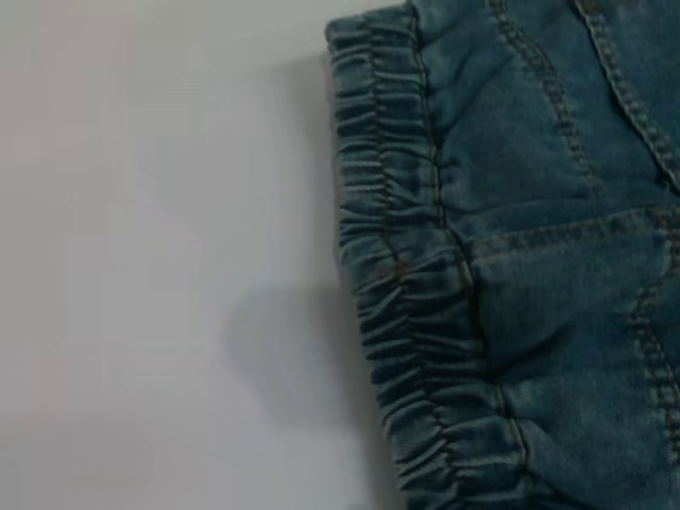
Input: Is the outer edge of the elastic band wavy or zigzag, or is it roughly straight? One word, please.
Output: Straight
Input: depth of pixel (494,52) relative to the gathered waistband seen at (393,267), how much more
Use m.
Output: 0.045 metres
Input: How far from the camera would you say pixel (663,102) is (m)?
Output: 0.291 metres
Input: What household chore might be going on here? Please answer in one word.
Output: Laundry
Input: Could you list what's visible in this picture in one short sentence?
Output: There is a blue denim garment with an elastic waistband on a plain, pale surface.
Input: Looking at this photo, what's the depth of the denim seen at (564,277) (m)?
Output: 0.236 metres
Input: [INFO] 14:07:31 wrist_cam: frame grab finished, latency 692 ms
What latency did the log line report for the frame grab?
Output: 692 ms
